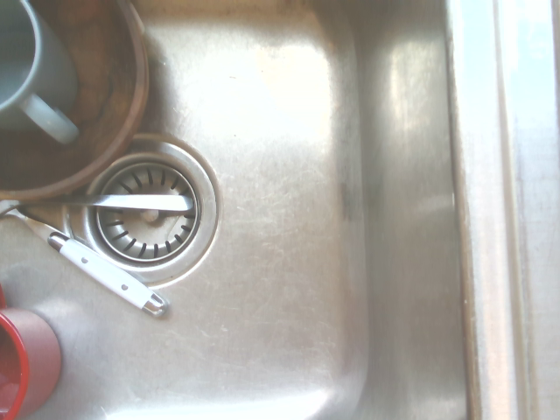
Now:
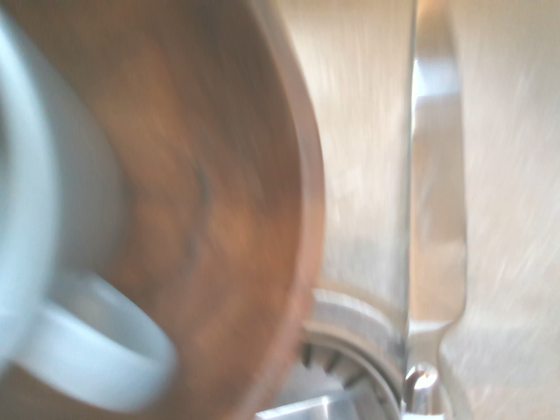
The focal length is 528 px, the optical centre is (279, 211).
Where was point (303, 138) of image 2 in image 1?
[138, 63]
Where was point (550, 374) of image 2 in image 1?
[259, 189]
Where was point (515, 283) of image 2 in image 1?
[249, 148]
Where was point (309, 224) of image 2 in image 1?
[137, 96]
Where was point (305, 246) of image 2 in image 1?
[135, 104]
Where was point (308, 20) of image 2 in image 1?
[169, 18]
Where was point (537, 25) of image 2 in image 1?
[272, 32]
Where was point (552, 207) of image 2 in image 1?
[269, 116]
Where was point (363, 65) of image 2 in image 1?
[192, 41]
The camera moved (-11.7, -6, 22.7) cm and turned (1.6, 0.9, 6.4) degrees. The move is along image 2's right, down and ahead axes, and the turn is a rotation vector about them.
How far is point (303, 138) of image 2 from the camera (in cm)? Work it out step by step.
In image 1: (138, 63)
Lens distortion: small
With the camera's turn undone = (138, 63) rotated by (-1.6, -0.9, -6.4) degrees = (115, 95)
Shift in x = 115 − 303 = -188 px
Pixels from centre = 115 − 279 = -164 px
Depth = (focal length × move right − pixels from centre × move ahead) / shift = (528 × (-11.7) − (-164) × 22.7) / (-188) = (-6177.6 − (-3722.8)) / (-188) = -2454.8 / (-188) = 13.1 cm
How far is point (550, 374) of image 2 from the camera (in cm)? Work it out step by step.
In image 1: (259, 189)
Lens distortion: small
With the camera's turn undone = (259, 189) rotated by (-1.6, -0.9, -6.4) degrees = (249, 207)
Shift in x = 249 − 550 = -301 px
Pixels from centre = 249 − 279 = -30 px
Depth = (focal length × move right − pixels from centre × move ahead) / shift = (528 × (-11.7) − (-30) × 22.7) / (-301) = (-6177.6 − (-681)) / (-301) = -5496.6 / (-301) = 18.3 cm
